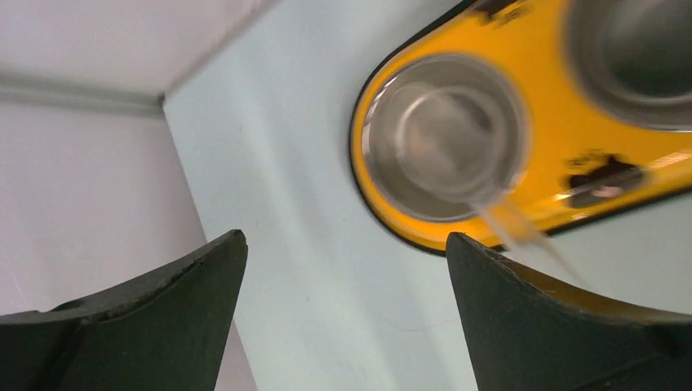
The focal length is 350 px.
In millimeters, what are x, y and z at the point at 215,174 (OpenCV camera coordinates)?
(-185, -30, 489)

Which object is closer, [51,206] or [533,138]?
[533,138]

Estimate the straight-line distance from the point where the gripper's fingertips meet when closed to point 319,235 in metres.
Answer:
0.268

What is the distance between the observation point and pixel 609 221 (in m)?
0.277

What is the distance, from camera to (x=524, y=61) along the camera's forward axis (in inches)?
10.16

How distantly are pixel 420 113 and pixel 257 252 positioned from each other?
11.11 inches

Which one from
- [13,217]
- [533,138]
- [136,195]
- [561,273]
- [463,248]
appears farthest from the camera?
[136,195]

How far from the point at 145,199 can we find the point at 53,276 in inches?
5.89

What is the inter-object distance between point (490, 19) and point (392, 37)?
0.355 feet

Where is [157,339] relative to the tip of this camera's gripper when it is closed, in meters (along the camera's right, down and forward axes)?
(-0.042, 0.016, -0.068)

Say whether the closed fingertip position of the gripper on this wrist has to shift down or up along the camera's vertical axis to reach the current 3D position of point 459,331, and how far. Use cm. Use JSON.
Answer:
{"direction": "down", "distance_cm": 11.5}

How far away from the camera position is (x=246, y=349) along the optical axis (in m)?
0.494

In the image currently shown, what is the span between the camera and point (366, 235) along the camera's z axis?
15.11 inches

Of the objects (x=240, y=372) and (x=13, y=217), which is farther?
(x=240, y=372)

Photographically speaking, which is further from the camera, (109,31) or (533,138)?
(109,31)

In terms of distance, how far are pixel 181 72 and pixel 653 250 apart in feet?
1.879

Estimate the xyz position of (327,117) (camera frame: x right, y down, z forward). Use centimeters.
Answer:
(-2.3, -8.8, 39.4)

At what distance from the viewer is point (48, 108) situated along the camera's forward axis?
0.442 meters

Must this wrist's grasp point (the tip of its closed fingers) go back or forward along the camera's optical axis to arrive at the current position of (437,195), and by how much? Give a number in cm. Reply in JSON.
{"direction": "forward", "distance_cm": 16.2}

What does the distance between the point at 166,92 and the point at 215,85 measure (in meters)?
0.109

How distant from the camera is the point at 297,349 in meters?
0.447

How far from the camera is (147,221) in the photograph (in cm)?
49.6

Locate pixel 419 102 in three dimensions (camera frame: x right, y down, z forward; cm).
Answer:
(6.3, -8.3, 31.0)

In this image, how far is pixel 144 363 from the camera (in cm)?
7.6

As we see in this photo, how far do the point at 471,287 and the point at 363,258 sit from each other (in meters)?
0.274

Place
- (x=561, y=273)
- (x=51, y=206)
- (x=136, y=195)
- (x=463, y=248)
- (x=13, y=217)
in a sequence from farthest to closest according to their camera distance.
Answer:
(x=136, y=195)
(x=51, y=206)
(x=13, y=217)
(x=561, y=273)
(x=463, y=248)

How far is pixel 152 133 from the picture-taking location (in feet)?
1.799
